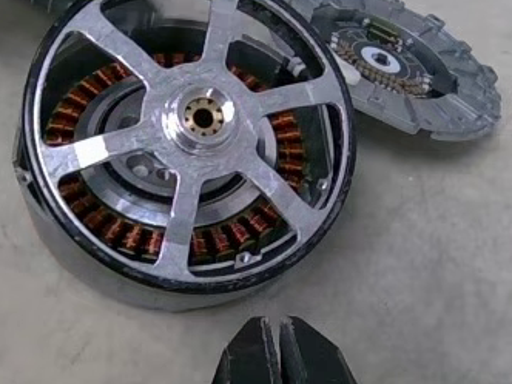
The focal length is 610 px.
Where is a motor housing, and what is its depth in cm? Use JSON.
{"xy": [127, 273], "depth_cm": 15.4}
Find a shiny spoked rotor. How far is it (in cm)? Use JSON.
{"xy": [193, 124], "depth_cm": 17.1}
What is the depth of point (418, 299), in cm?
18.4
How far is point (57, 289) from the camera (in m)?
0.174
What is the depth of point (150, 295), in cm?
16.2
